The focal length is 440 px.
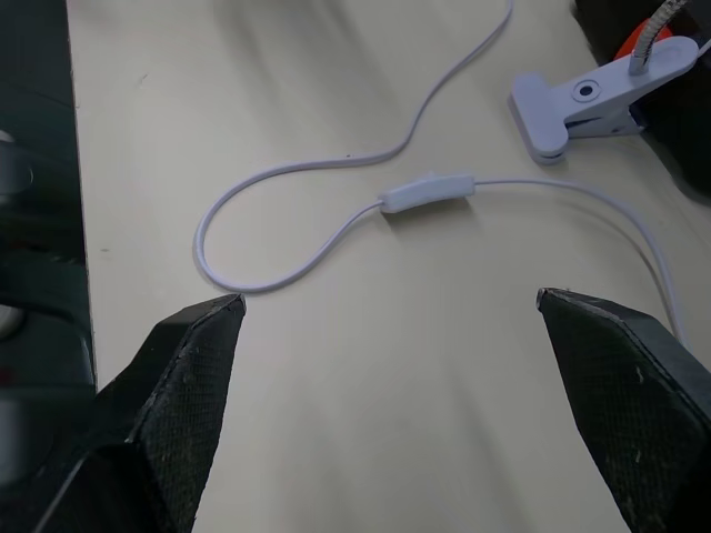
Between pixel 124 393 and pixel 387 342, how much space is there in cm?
19.4

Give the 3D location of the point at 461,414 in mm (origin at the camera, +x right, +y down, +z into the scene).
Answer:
(60, 80, 236)

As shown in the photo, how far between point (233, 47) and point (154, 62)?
0.188 ft

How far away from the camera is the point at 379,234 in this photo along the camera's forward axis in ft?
0.894

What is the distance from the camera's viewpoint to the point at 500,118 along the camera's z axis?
1.070 ft

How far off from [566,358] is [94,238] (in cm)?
25.3

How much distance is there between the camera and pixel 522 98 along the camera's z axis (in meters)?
0.316

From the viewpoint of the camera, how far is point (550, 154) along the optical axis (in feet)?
0.985

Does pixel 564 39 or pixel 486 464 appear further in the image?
pixel 564 39

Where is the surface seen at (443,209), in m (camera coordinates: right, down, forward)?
(0.061, -0.037, 0.285)

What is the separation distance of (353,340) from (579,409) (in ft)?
0.547

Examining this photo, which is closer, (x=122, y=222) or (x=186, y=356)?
(x=186, y=356)

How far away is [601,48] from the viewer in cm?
35.8

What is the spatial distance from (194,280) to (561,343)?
0.204 metres

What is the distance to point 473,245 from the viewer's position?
27.7 centimetres

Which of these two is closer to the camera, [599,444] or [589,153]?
[599,444]

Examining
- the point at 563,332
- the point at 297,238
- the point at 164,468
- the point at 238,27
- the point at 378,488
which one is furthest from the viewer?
the point at 238,27

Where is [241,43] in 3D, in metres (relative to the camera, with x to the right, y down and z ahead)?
(-0.081, -0.166, 0.325)

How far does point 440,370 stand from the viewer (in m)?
0.245

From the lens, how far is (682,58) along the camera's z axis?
27.5cm

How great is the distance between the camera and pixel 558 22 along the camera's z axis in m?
0.380

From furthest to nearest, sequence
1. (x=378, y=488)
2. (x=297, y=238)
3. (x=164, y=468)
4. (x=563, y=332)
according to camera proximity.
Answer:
1. (x=297, y=238)
2. (x=378, y=488)
3. (x=563, y=332)
4. (x=164, y=468)

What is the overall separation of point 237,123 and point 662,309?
301mm
